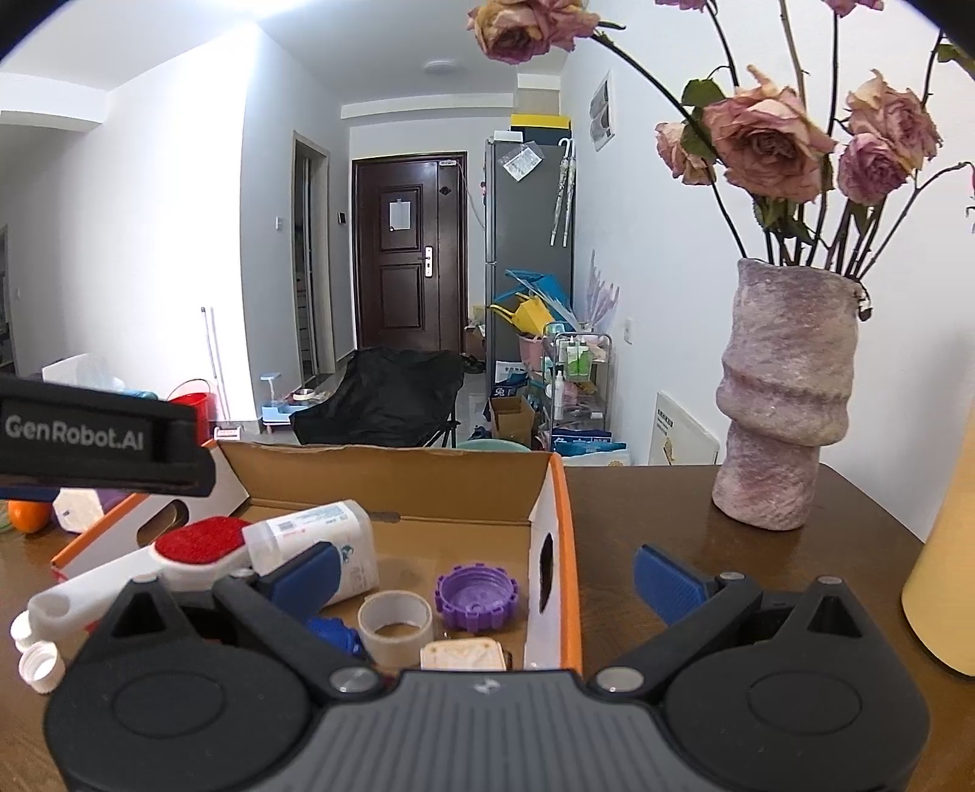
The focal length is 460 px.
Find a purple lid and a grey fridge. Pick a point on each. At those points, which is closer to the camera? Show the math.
Purple lid: at (475, 597), depth: about 28.1 cm
Grey fridge: at (519, 210), depth: about 262.0 cm
Depths: 28.1 < 262.0
Closer to the camera: purple lid
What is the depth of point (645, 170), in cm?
132.8
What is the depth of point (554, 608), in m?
0.223
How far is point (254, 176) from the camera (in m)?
2.217
